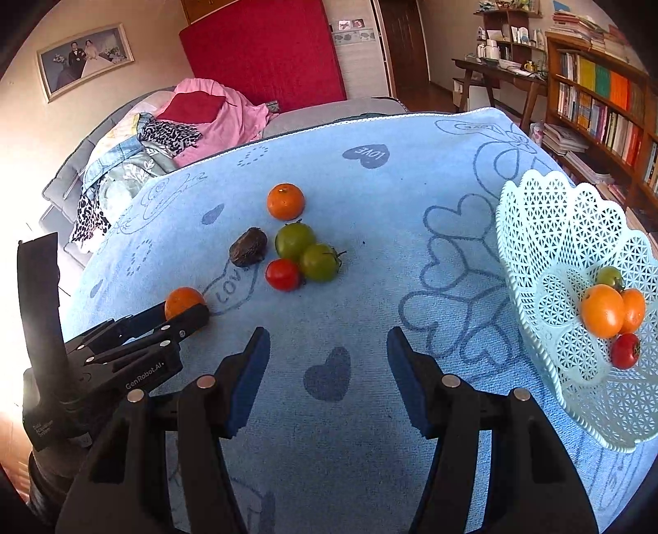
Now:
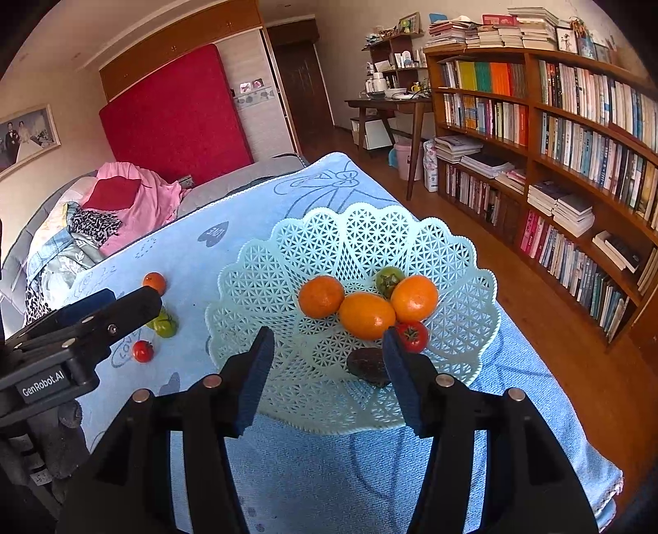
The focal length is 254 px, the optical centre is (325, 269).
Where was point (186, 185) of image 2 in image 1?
[272, 109]
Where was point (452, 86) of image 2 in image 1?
[570, 79]
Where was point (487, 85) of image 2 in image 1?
[606, 92]
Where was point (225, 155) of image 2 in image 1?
[317, 87]
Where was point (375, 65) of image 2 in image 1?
[487, 32]
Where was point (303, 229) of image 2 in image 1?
[542, 190]
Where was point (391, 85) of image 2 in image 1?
[502, 56]
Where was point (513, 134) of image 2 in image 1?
[622, 149]
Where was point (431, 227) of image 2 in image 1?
[638, 240]
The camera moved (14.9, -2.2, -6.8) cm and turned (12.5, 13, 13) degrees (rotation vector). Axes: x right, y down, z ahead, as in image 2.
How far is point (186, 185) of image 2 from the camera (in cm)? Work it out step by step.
In image 1: (272, 109)
Lens distortion: too large to triangulate
Estimated depth ≈ 257.5 cm
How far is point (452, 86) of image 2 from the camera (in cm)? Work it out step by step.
In image 1: (570, 79)
Lens distortion: too large to triangulate
Estimated depth ≈ 116.1 cm
